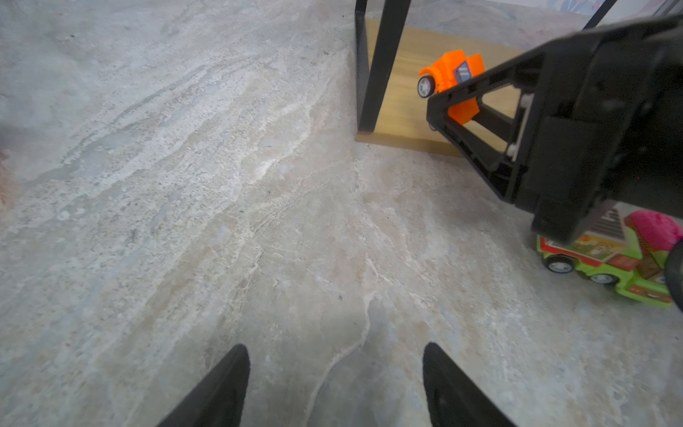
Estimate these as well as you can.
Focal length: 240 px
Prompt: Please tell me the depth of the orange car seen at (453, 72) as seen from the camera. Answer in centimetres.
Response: approximately 15.2 centimetres

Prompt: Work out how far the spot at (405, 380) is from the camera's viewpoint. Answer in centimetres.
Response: approximately 11.7 centimetres

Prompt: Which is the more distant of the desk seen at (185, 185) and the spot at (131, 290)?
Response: the desk seen at (185, 185)

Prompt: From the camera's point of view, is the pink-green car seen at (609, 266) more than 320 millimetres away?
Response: no

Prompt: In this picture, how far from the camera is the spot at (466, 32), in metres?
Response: approximately 0.344 metres

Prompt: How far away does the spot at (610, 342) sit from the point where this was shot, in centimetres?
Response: approximately 14.1 centimetres

